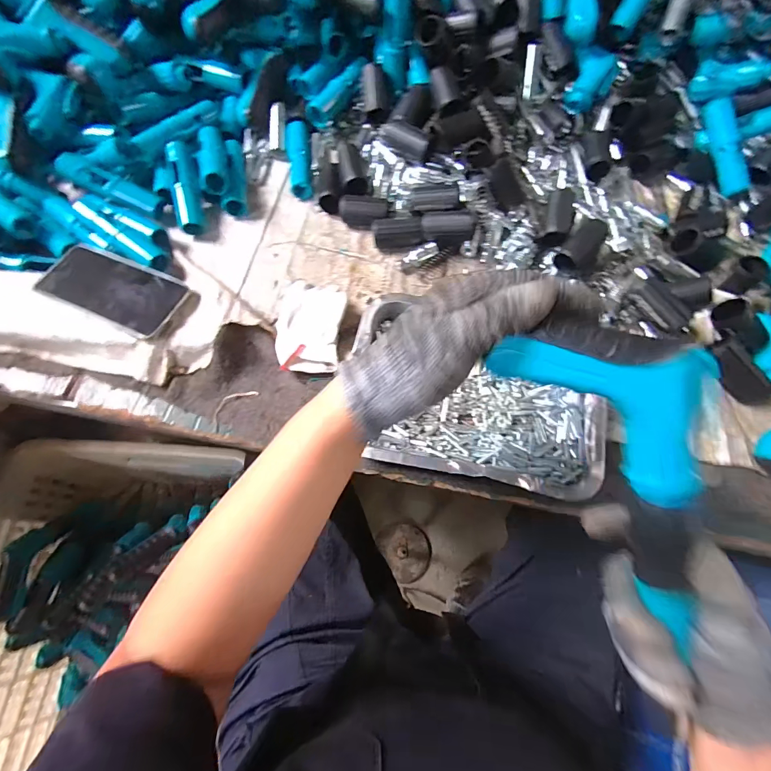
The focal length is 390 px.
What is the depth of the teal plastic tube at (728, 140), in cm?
51.9
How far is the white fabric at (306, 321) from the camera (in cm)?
44.1
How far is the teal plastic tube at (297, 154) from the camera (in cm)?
55.1
